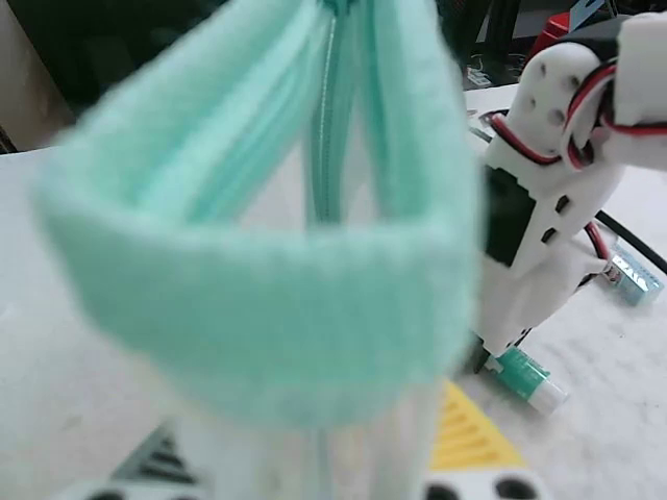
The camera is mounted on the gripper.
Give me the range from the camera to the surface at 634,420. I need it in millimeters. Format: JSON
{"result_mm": 239}
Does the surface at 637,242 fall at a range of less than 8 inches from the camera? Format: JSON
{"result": false}
